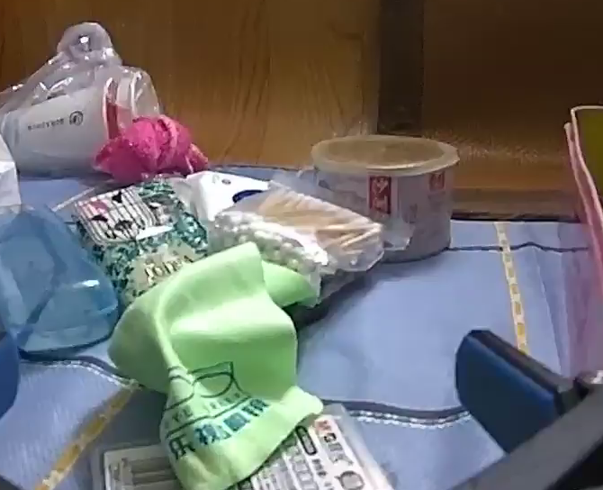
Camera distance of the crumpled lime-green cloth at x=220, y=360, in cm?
approximately 22.5 centimetres

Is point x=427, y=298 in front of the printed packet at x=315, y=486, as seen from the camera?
no

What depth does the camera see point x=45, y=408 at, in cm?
approximately 24.1 centimetres

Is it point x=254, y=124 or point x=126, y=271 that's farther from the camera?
point x=254, y=124

